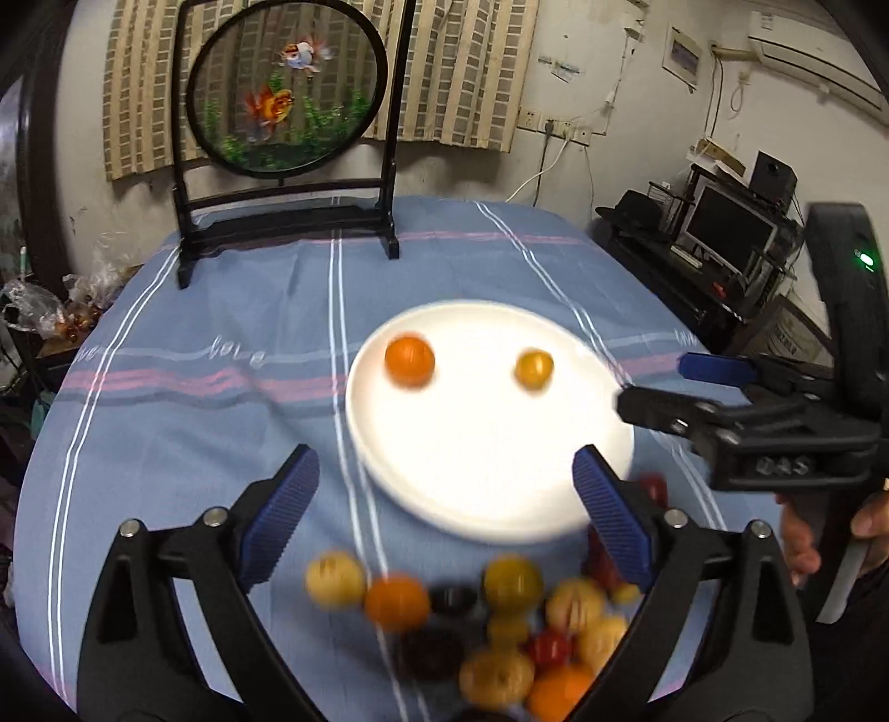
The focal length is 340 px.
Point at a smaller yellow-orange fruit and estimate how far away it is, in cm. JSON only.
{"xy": [533, 366], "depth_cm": 30.7}
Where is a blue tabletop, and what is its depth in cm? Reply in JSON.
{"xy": [222, 433], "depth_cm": 23.4}
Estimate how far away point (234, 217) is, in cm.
43.8
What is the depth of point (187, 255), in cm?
40.2
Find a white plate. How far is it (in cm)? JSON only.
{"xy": [489, 444], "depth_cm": 27.7}
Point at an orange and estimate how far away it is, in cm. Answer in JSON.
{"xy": [409, 359], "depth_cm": 28.8}
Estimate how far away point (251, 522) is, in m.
0.068
